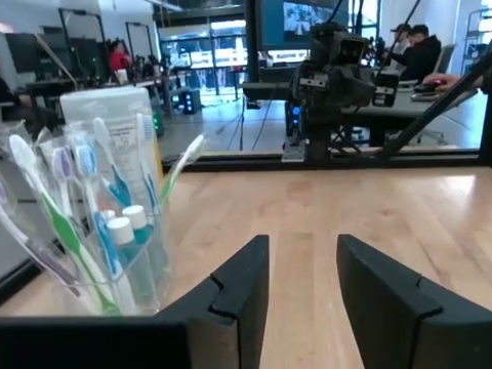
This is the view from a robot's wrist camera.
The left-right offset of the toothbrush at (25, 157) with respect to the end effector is two hundred twenty-three millimetres to the left.
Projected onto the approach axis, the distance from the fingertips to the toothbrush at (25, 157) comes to one hundred seventy-nine millimetres.
